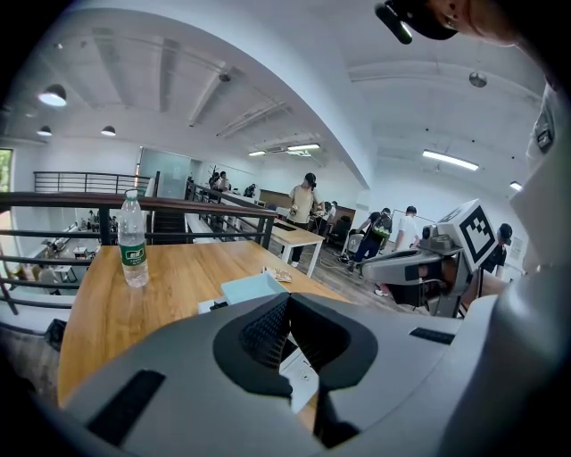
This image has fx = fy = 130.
Of the surface at <401, 205> and the surface at <235, 120>, the camera is closer to the surface at <401, 205>.
Of the surface at <376, 176> and the surface at <167, 193>, the camera is closer to the surface at <376, 176>.
Of the surface at <405, 202> and the surface at <343, 275>, the camera is closer to the surface at <343, 275>.
The estimated distance from the surface at <235, 120> to the surface at <376, 176> is 4.75 metres.
The camera is separated from the surface at <197, 115> by 3.10 metres.
The surface at <401, 205> lies at a distance from the surface at <197, 115> of about 6.75 metres.
